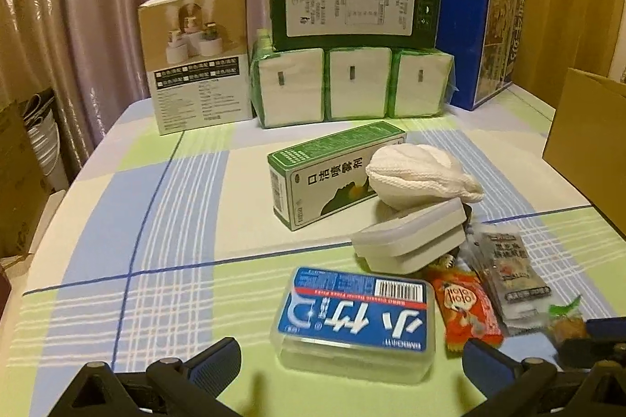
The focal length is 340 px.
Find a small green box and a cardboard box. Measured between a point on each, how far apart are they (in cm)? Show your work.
Small green box: pixel (319, 178), depth ≈ 24.3 cm
Cardboard box: pixel (193, 32), depth ≈ 29.8 cm
Gap in the image plane ≈ 26.0 cm
Depth gap = 29.8 - 24.3 = 5.5 cm
Straight-line distance = √(gap in the image plane² + depth gap²) = √(26.0² + 5.5²) = 26.6 cm
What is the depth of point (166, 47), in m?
0.299
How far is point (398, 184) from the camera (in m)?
0.206
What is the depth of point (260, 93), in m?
0.351
